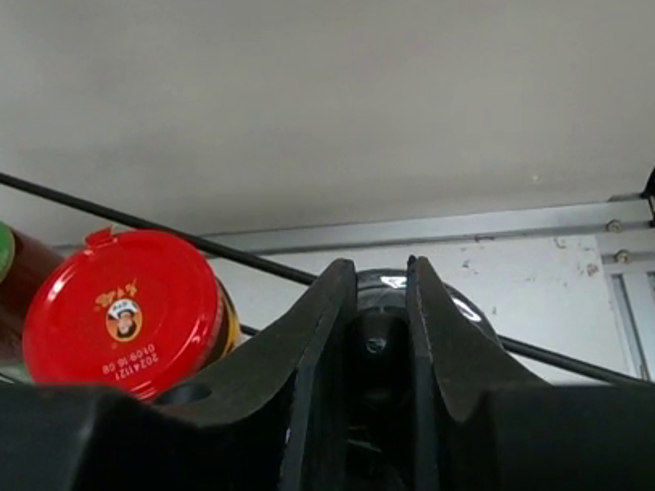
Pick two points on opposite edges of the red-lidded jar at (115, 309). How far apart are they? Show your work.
Physical span ≈ 6.9 cm
Edge pixels: (36, 296), (238, 329)
Span in pixels = √((238 - 36)² + (329 - 296)²) = 205 px
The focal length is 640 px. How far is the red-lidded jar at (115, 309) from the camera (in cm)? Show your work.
Depth = focal length × physical span / span in pixels = 640 × 6.9 / 205 = 21.5 cm
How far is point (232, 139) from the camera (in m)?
0.47
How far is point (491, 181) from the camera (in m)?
0.53
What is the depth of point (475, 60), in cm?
41.7
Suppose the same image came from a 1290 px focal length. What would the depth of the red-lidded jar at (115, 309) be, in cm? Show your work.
Depth = focal length × physical span / span in pixels = 1290 × 6.9 / 205 = 43.4 cm
